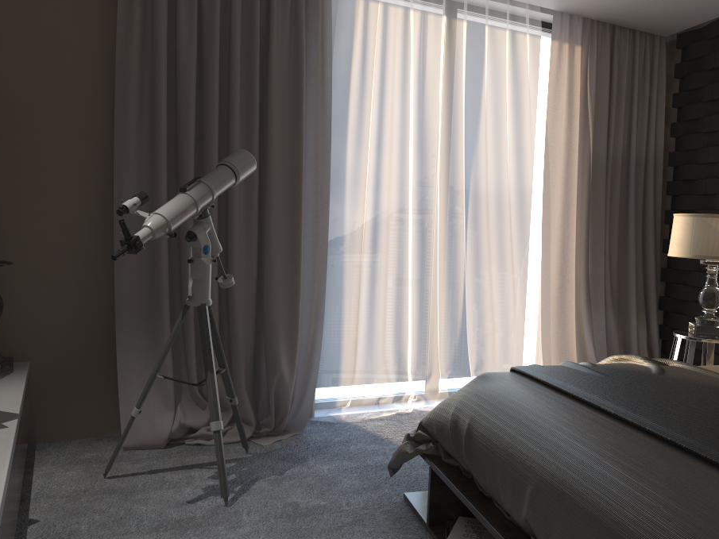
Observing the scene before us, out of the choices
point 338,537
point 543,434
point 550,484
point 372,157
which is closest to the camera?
point 550,484

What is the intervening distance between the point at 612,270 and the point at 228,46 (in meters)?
2.77

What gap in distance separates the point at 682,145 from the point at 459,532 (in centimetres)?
327

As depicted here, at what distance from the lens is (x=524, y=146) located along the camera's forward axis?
14.1 feet

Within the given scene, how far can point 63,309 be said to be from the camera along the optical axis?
3.49 m

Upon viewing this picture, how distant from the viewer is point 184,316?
299cm

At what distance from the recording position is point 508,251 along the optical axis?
4305mm

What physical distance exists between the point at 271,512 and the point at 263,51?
2255 millimetres

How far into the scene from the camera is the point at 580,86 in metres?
4.45

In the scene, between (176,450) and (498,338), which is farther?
(498,338)

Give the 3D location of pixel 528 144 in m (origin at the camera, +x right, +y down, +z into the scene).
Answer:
(1.06, -0.79, 4.30)

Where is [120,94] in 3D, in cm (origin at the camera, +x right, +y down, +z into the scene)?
(-110, -82, 342)

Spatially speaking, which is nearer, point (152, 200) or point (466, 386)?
point (466, 386)

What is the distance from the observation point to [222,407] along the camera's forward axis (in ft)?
11.8

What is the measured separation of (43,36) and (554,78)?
2832mm

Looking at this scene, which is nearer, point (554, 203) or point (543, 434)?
point (543, 434)

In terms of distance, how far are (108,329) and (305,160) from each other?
4.21 feet

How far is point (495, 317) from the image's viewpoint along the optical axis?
436 centimetres

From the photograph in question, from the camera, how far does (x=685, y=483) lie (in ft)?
4.80

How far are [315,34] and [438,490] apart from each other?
7.88ft

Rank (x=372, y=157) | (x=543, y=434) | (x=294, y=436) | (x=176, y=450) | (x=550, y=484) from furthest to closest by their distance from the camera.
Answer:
(x=372, y=157), (x=294, y=436), (x=176, y=450), (x=543, y=434), (x=550, y=484)

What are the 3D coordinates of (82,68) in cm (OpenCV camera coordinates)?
(-128, -94, 344)

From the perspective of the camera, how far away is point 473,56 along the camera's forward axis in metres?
4.14
